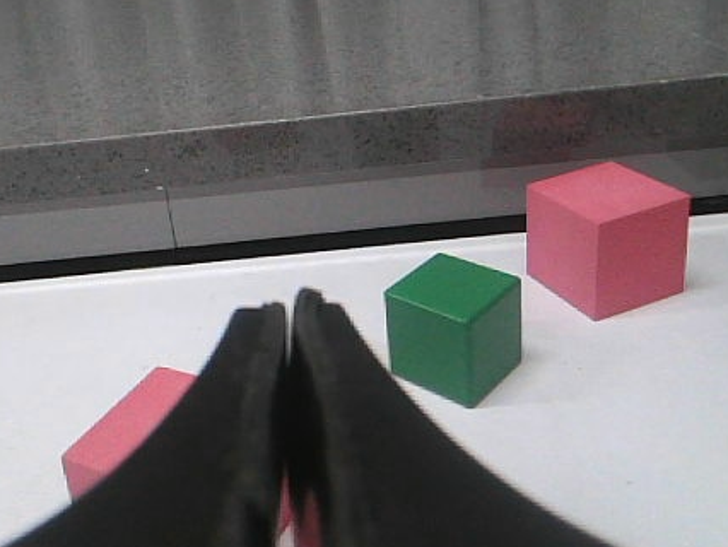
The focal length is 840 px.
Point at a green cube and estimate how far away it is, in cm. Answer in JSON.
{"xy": [453, 310], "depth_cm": 39.3}
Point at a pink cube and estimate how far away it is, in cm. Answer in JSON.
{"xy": [605, 224], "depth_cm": 43.6}
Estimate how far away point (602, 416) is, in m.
0.389
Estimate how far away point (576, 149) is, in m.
0.532
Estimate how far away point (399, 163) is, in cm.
53.9
